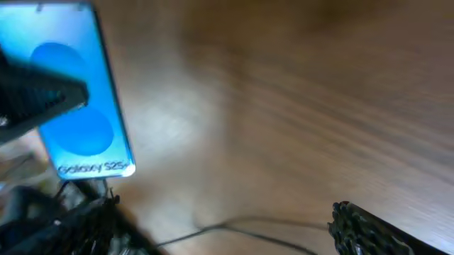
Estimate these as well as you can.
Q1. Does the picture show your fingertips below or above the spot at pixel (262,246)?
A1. The fingertips appear above the spot at pixel (262,246) in the picture.

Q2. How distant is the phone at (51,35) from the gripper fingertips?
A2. 18.6 cm, roughly.

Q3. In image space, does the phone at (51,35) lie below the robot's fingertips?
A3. No.

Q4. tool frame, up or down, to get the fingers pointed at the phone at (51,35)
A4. Shift up.

